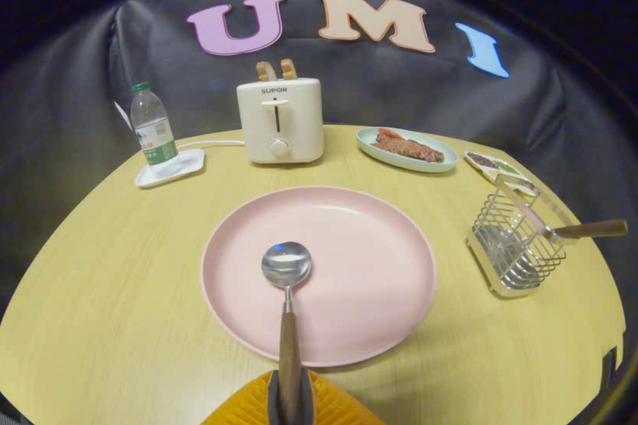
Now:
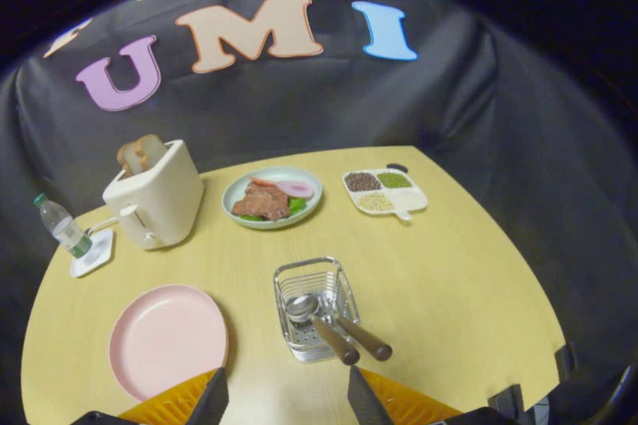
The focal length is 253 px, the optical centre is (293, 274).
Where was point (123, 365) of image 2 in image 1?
[217, 283]
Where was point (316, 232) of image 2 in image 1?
[460, 186]
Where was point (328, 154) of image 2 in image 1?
[437, 137]
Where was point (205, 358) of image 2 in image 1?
[382, 280]
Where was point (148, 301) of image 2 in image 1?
[278, 203]
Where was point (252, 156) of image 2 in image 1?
[360, 123]
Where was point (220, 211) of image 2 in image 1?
[353, 148]
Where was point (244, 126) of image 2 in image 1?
[360, 93]
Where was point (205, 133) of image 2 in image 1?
hidden
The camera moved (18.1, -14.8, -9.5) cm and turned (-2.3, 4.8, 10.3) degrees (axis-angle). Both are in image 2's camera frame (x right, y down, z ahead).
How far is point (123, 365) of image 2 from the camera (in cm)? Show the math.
In image 1: (217, 283)
Lens distortion: too large to triangulate
Depth by eye ≈ 30.5 cm
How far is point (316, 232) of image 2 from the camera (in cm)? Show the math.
In image 1: (460, 186)
Lens distortion: too large to triangulate
Depth by eye ≈ 45.0 cm
